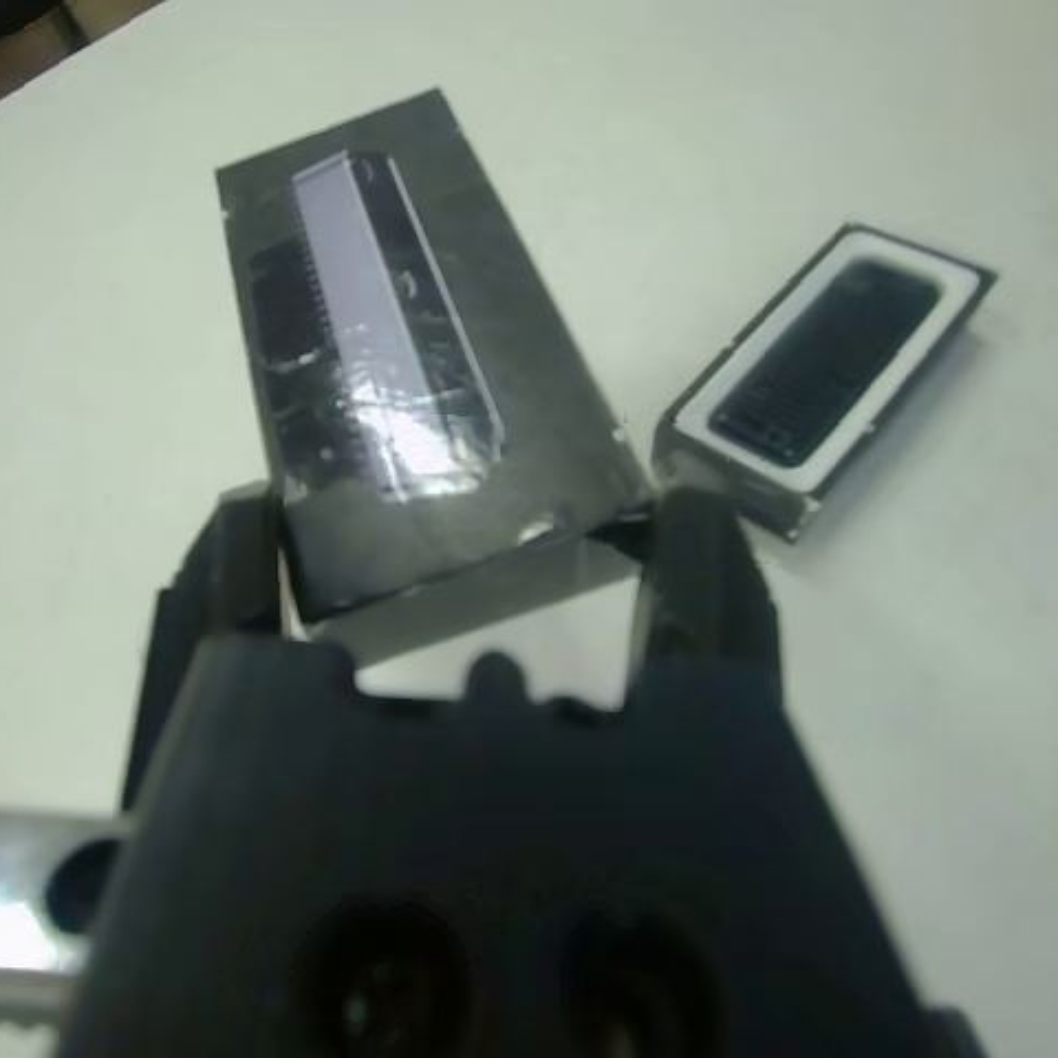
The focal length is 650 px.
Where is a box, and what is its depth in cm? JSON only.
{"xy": [450, 452], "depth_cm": 10.2}
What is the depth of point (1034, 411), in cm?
18.8
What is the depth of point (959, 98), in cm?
25.9
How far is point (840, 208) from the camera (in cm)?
24.2
